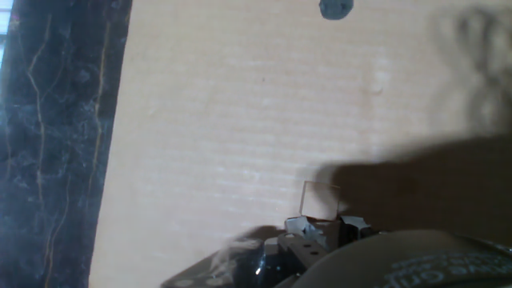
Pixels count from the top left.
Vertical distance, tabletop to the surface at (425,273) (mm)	143
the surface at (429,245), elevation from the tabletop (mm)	132
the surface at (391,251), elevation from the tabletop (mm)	132
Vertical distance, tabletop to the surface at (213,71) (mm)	0
